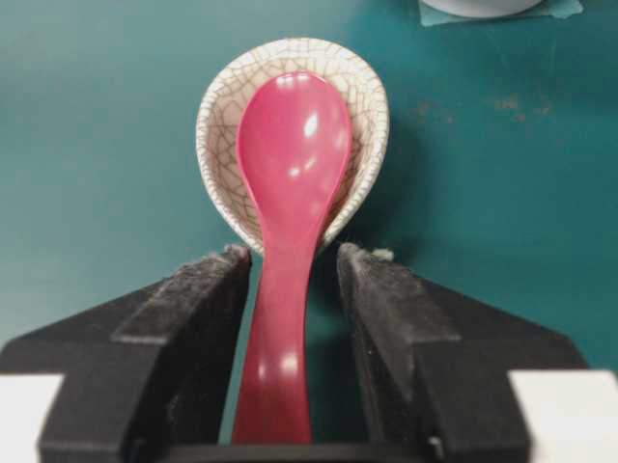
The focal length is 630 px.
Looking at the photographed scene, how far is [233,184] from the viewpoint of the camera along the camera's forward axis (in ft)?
0.669

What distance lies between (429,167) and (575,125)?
0.184 ft

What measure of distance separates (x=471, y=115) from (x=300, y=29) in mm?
86

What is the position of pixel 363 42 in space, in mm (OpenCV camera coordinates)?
(24, -83, 262)

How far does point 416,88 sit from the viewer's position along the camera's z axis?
0.801 feet

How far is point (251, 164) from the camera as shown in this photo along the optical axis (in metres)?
0.203

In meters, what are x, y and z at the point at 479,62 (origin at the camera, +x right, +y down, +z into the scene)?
(0.069, -0.071, 0.249)

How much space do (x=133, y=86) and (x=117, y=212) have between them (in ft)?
0.214

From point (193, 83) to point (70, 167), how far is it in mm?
60

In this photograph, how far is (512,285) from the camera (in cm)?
19.4

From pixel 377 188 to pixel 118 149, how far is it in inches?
3.98

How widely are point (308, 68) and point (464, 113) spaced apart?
0.201 ft

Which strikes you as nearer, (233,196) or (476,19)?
(233,196)

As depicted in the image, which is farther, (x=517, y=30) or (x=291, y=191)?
(x=517, y=30)

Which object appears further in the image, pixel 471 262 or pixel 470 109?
pixel 470 109

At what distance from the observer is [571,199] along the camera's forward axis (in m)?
0.209

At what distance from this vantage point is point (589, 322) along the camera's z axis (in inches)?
7.26

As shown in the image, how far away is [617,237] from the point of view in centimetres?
19.9

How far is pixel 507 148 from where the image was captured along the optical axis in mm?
224

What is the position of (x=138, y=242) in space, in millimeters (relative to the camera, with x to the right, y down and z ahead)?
(-57, 1, 216)

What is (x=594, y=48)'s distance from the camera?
247mm
